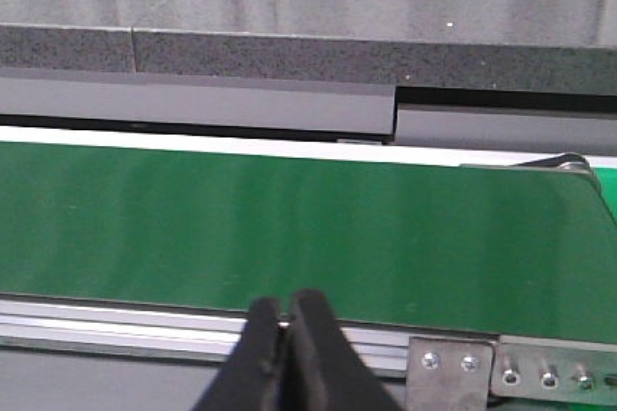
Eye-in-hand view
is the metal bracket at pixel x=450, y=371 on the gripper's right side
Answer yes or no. yes
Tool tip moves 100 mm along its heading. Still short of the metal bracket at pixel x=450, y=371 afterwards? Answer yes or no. yes
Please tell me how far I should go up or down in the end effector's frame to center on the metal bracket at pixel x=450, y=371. down 117 mm
